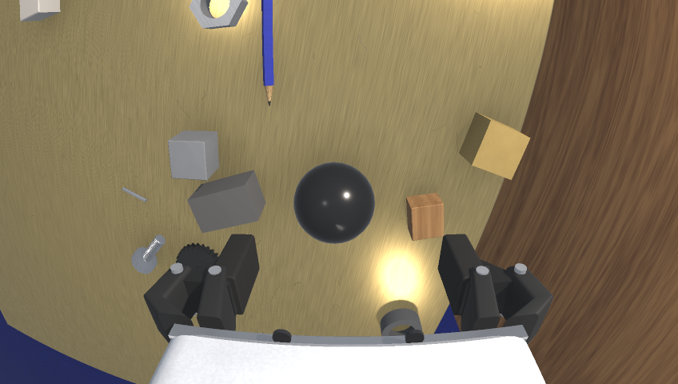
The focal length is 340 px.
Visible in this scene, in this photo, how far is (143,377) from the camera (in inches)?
17.81

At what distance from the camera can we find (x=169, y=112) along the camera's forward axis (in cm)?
27.6

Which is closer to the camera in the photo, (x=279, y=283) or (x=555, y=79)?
(x=279, y=283)

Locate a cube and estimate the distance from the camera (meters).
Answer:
[193,154], 0.258 meters

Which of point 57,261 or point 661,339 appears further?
point 57,261

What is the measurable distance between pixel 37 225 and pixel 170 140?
294mm

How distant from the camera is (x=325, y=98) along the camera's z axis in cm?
27.4

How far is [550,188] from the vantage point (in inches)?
21.75

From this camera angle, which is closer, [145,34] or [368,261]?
[145,34]

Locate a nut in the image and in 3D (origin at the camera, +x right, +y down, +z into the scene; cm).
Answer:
(224, 21), at (-8.8, -13.1, 22.7)

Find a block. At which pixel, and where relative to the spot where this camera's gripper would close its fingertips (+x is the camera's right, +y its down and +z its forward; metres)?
[424, 216], offset (0.073, -0.003, 0.160)

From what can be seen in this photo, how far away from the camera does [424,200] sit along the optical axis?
0.299 meters

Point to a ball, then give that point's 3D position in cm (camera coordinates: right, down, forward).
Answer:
(334,202), at (-0.3, 0.8, 24.4)

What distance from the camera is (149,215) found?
32.0 cm

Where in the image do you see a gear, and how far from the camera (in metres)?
[196,255], 0.328 metres

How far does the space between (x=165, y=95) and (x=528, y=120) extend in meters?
0.695

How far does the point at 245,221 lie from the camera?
0.923ft

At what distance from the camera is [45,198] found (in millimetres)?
311

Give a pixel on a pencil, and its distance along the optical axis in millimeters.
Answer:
[267,47], 248 millimeters

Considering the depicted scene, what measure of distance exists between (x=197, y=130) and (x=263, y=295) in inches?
7.66

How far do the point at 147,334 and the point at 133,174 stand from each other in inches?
9.87

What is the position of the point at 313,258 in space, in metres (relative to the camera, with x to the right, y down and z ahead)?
(-0.027, 0.068, 0.341)

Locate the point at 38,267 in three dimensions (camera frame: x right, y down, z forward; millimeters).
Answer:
(-454, 114, 359)
